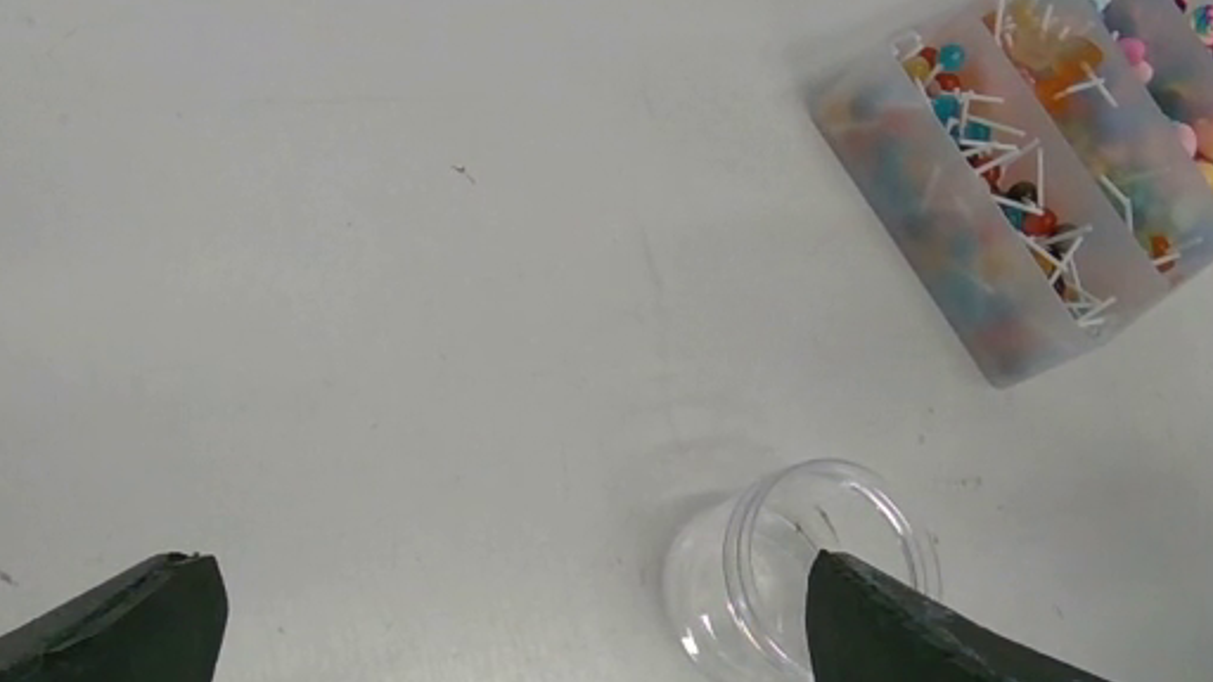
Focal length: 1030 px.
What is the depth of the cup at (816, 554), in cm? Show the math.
Physical span: about 10.0 cm
Edge pixels: (685, 650), (892, 500)
Span in pixels = sqrt((892 - 685)^2 + (650 - 500)^2) = 256 px
Distance from the camera = focal length * physical span / span in pixels = 1030 * 10.0 / 256 = 40.2 cm
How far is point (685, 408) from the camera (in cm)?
43.9
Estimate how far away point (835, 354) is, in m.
0.475
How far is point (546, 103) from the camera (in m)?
0.466
